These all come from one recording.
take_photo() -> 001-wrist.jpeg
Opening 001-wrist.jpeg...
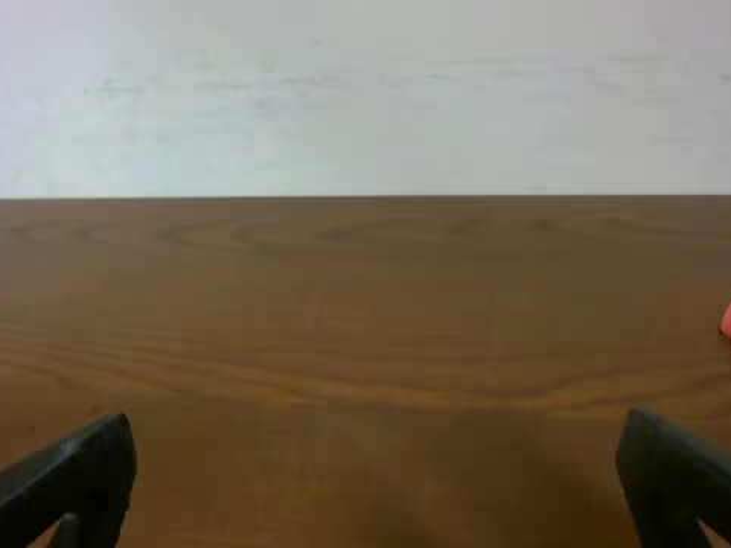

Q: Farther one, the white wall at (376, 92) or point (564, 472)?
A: white wall at (376, 92)
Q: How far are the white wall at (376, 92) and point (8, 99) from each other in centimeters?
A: 47
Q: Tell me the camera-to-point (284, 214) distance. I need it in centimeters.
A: 59
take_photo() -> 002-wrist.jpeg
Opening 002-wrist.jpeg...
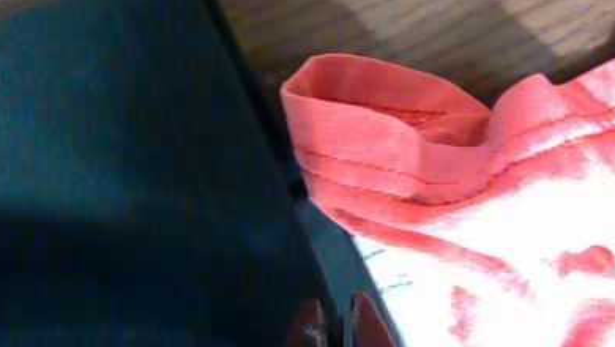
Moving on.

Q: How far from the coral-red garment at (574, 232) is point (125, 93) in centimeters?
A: 12
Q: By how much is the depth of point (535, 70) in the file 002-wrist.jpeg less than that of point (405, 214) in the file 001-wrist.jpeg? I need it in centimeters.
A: 43
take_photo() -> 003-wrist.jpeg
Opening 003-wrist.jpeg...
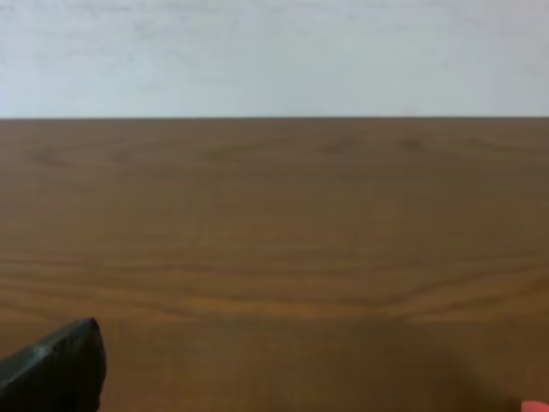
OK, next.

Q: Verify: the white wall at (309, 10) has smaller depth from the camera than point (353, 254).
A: No
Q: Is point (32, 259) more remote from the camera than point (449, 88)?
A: No
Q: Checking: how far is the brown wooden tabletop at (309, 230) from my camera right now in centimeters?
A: 41
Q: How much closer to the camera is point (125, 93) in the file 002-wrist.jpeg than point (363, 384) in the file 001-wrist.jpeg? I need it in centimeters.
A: 21
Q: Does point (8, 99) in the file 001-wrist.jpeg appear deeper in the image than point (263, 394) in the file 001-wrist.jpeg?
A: Yes
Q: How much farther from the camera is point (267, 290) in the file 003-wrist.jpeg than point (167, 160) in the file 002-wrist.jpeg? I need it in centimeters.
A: 22
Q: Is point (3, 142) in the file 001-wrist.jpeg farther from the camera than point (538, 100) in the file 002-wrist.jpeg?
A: Yes
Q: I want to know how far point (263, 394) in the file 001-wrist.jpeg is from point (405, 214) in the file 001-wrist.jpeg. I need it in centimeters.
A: 30
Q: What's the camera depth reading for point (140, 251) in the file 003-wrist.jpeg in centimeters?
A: 40
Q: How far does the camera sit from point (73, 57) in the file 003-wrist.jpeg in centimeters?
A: 60
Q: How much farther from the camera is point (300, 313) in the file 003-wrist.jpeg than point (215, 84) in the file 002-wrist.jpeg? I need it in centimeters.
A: 20
